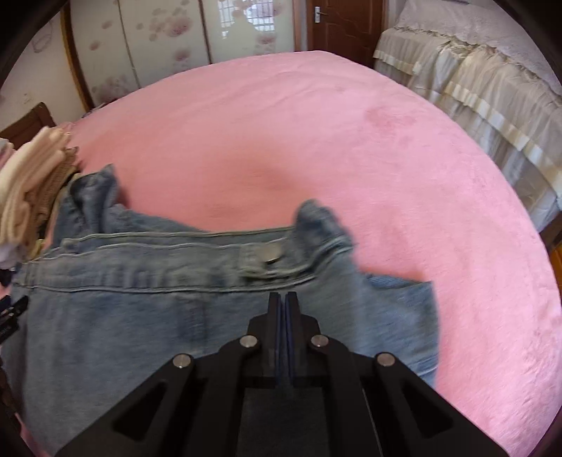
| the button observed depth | 0.14 metres |
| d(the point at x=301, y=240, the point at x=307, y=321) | 0.06 metres |
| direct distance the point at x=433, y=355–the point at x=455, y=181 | 0.21 metres |
